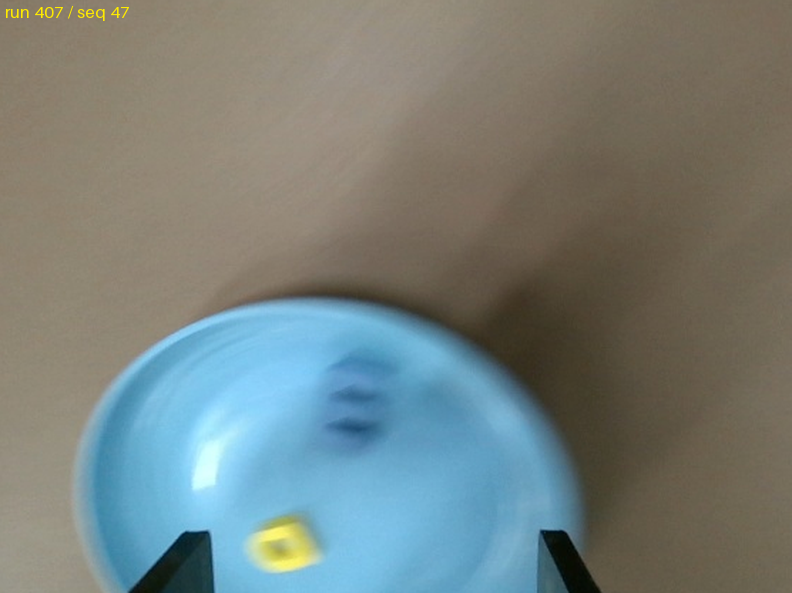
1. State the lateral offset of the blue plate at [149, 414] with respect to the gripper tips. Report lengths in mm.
left 97 mm
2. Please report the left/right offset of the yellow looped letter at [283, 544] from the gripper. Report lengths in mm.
left 47 mm
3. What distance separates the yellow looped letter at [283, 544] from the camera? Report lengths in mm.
approximately 247 mm
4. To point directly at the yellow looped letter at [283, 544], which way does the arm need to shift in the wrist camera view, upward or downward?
down
